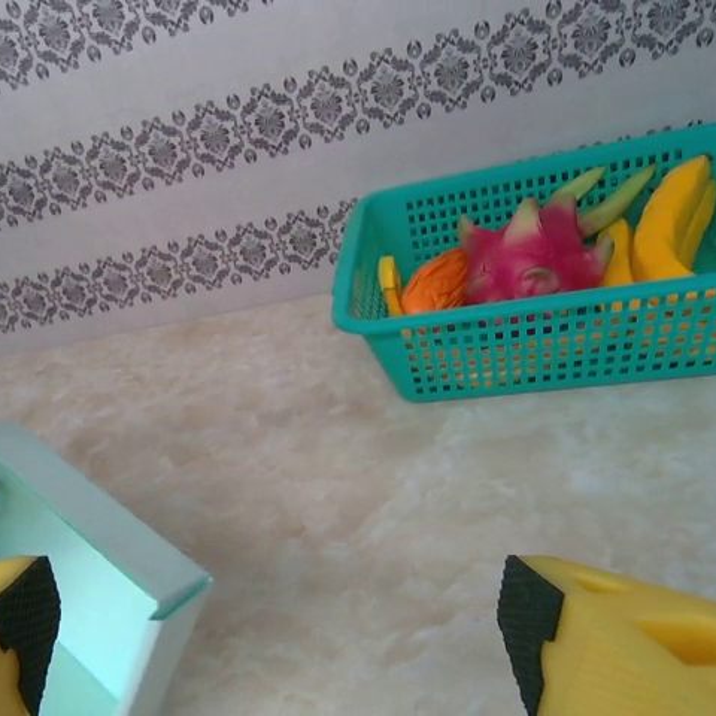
**Laying a cloth over one half of the frame, right or left, which half leaves the part of the green basket near (x=685, y=327) covered?**
right

**A puck slides from the green basket near (x=685, y=327) horizontally toward the left border of the image. Will it go over the image's central vertical line?**
yes

**Dragging the paper box near (x=132, y=592) to the left in the image: away from the centre or toward the centre?**
away from the centre

